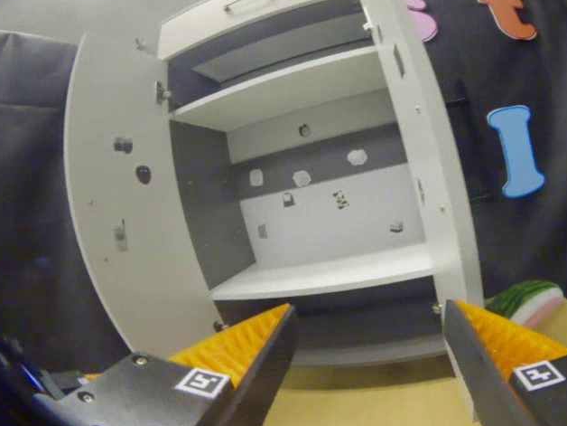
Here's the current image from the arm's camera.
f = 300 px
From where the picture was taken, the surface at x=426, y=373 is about 510 millimetres away.
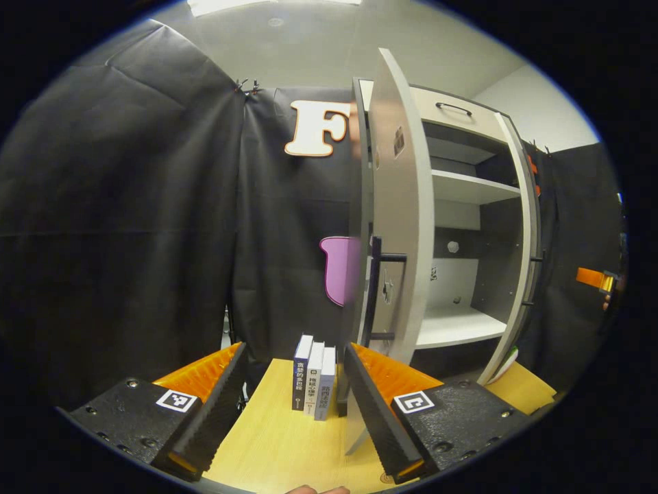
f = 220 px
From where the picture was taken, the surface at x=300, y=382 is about 498 millimetres away.
